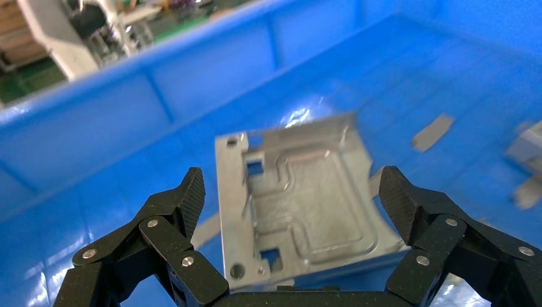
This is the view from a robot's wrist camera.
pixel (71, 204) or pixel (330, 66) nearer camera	Pixel (71, 204).
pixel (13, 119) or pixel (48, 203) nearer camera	Pixel (13, 119).
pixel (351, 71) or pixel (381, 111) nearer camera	Pixel (381, 111).
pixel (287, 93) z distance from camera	34.3 cm.
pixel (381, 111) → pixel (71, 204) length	34.1 cm.
